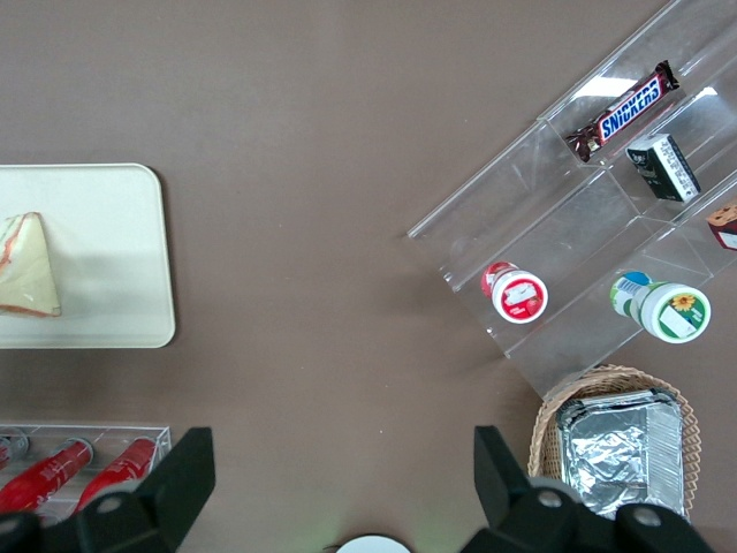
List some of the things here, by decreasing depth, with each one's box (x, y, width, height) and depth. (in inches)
- round wicker basket: [527, 365, 174, 148]; 24.9 in
- clear plastic organizer: [408, 0, 329, 396]; 23.8 in
- red white container: [480, 262, 68, 62]; 16.7 in

